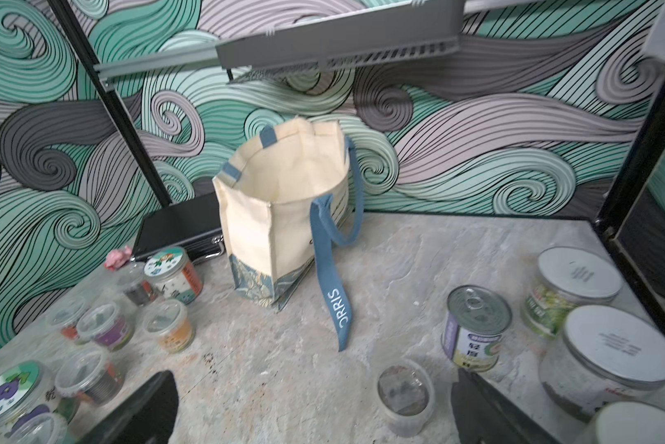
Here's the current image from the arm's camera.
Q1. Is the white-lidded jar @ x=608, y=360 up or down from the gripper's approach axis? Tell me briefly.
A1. The gripper should go down.

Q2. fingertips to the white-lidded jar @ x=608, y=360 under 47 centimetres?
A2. Yes

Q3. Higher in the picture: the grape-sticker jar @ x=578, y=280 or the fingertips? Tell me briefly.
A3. The grape-sticker jar @ x=578, y=280 is higher in the picture.

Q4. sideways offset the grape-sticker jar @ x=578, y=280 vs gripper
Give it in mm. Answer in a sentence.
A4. To line the gripper up with the grape-sticker jar @ x=578, y=280, it needs to move 342 millimetres right.

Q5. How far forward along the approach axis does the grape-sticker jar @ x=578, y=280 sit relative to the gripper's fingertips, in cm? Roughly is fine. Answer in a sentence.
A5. Looking down the gripper's axis, the fingertips are behind the grape-sticker jar @ x=578, y=280 by 23 centimetres.

